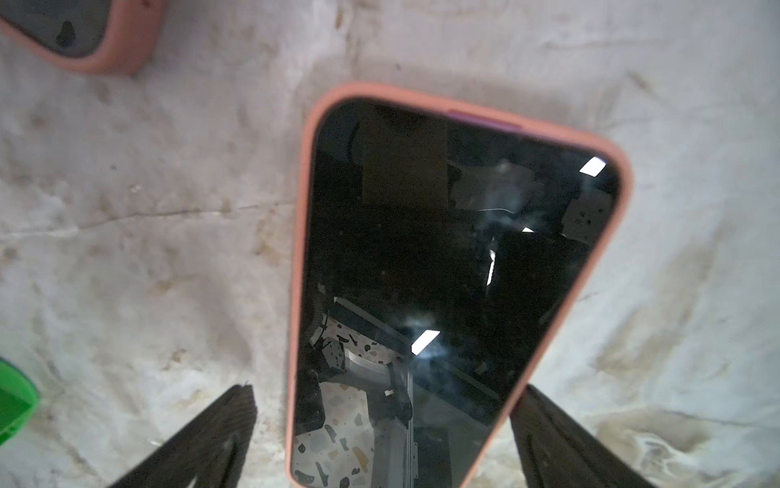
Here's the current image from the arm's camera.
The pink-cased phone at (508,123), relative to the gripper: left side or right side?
right
